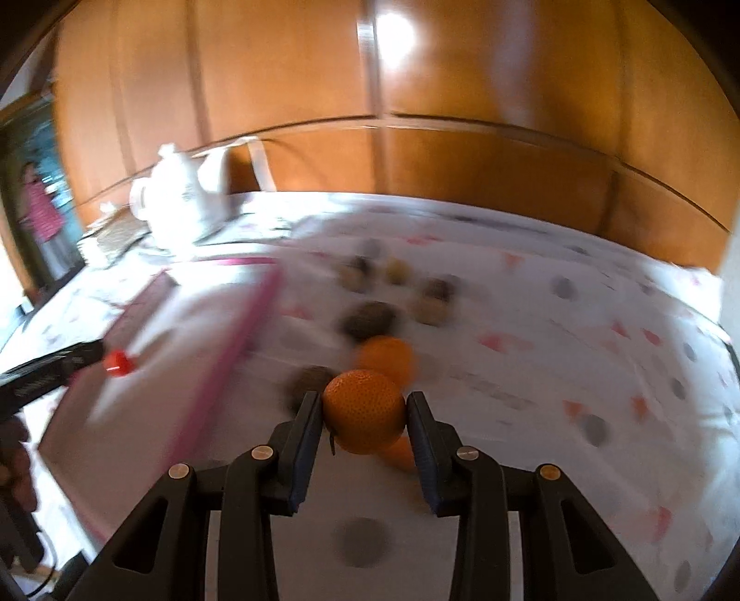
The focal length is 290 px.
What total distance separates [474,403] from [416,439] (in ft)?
0.384

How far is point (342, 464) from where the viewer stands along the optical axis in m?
0.163

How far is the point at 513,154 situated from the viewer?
325 mm

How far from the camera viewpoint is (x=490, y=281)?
286 mm

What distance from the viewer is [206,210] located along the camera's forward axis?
0.406 m

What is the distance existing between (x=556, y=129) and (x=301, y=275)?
0.416m

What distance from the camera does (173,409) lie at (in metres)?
0.185

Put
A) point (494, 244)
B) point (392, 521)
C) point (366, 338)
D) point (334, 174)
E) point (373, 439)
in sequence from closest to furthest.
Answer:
1. point (373, 439)
2. point (392, 521)
3. point (366, 338)
4. point (494, 244)
5. point (334, 174)

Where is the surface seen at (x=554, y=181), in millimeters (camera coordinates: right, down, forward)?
(290, -213, 324)

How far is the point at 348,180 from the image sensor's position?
17.48 inches

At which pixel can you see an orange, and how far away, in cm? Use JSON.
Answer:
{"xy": [363, 417], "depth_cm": 10.7}

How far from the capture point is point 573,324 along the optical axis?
0.782 feet

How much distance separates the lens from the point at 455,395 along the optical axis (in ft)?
0.651

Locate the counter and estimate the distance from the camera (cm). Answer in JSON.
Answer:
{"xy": [555, 323], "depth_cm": 24.0}

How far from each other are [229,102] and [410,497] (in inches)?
25.15

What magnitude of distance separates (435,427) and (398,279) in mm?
220

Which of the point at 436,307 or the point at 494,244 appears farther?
the point at 494,244

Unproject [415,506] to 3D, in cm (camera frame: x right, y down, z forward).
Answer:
(3.0, 10.8, 13.9)

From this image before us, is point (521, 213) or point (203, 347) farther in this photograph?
point (521, 213)
